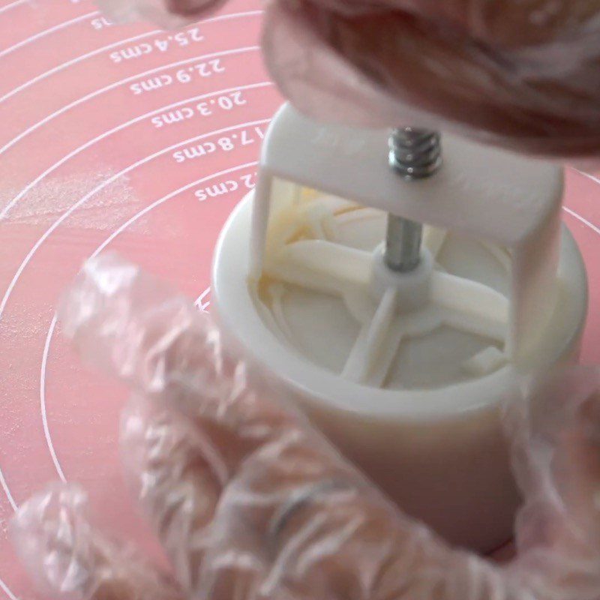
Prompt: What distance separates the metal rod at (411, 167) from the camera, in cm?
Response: 25.5

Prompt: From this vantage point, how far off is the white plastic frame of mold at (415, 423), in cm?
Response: 25.9

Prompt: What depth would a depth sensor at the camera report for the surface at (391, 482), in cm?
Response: 26.8

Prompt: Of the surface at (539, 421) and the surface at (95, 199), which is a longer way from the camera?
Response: surface at (95, 199)

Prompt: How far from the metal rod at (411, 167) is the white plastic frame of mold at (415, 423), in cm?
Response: 4.1

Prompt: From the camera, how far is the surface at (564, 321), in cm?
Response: 26.9

